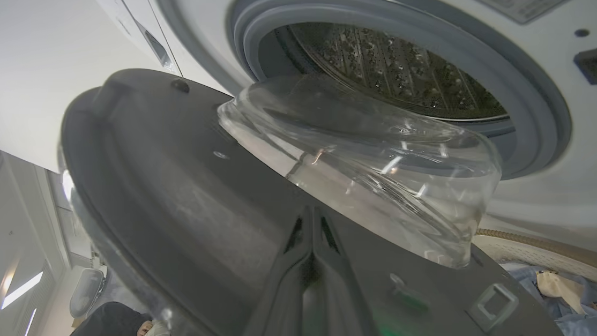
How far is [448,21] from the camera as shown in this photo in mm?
120

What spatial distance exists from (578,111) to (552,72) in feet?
0.127

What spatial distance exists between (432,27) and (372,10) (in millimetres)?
30

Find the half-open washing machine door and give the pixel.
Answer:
[176, 208]

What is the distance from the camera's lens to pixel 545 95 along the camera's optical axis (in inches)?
5.32

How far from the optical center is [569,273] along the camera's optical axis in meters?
0.353

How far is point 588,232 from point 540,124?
25.7 centimetres

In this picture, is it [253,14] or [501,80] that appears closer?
[501,80]

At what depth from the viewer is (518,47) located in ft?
0.380

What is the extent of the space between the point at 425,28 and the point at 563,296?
0.442m

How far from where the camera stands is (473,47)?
0.125m

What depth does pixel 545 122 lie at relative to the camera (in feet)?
0.515

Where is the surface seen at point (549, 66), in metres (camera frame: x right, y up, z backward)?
(0.117, 0.048, -0.117)

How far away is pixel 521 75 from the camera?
12.9 centimetres

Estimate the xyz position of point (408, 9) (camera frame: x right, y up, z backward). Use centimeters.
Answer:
(5.3, 7.6, -12.5)

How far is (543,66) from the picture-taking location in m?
0.118
